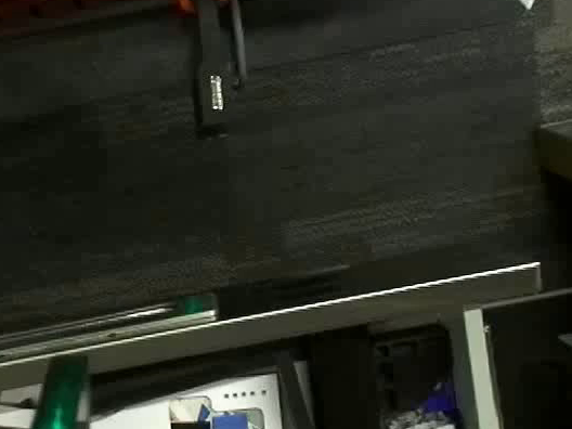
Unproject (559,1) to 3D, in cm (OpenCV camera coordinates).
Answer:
(38.4, -30.3, 125.2)

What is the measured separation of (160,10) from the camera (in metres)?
0.479

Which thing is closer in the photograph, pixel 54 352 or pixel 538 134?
pixel 54 352

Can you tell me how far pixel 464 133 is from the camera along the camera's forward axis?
49.64 inches

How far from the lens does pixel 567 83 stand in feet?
4.161

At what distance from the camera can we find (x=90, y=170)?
47.44 inches

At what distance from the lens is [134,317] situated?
0.497 m

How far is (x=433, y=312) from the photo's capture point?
1.600 feet

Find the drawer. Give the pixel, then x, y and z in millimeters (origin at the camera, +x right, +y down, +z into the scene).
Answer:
(324, 306), at (22, 54, 472)

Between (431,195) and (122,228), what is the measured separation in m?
0.475

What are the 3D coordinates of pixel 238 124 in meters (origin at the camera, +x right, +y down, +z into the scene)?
(-0.074, -0.136, 1.221)

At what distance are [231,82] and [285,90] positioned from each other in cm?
74.7

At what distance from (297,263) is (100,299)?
0.317 m

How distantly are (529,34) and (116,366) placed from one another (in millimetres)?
976

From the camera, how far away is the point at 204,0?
46.3 cm

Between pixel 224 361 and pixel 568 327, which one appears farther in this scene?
pixel 568 327

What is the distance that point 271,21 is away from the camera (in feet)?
1.718
